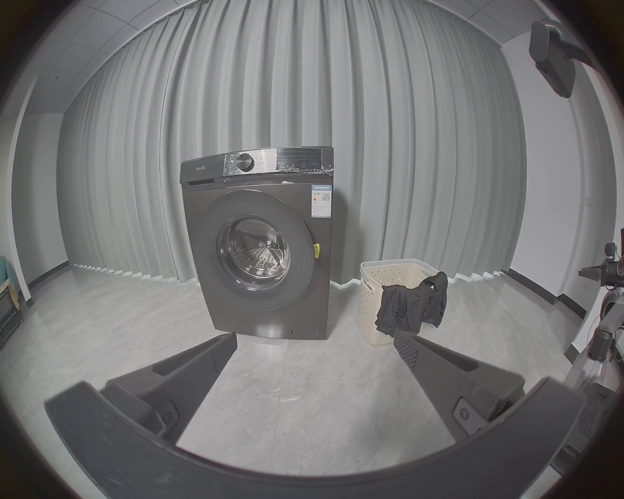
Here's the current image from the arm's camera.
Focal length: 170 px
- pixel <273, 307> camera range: 25.6 inches
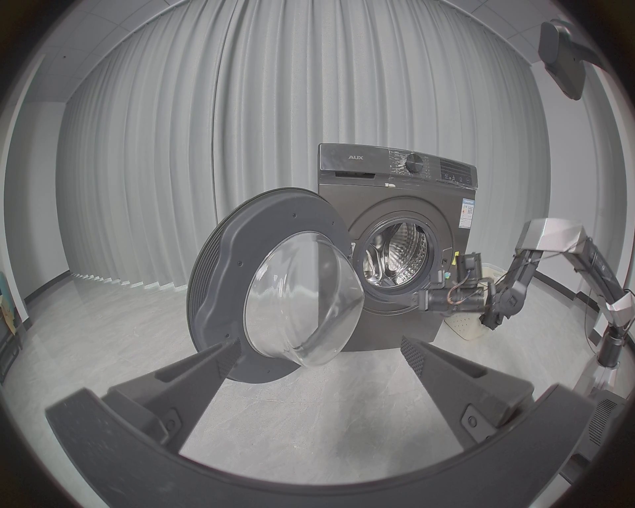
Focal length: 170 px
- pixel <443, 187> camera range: 18.7 inches
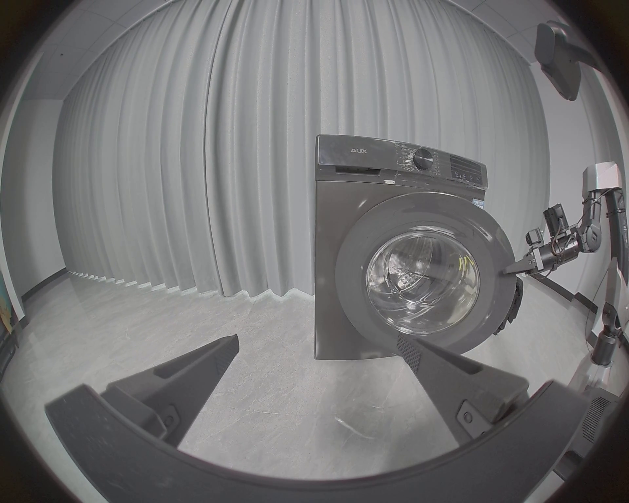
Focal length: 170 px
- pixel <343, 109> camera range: 29.6 inches
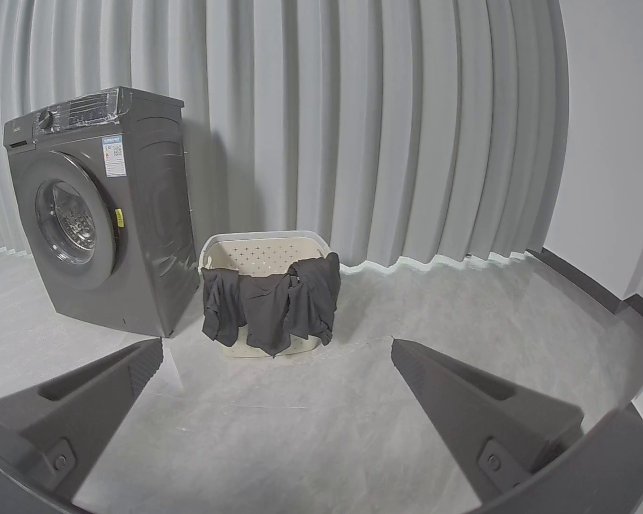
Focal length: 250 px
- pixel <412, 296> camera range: 45.6 inches
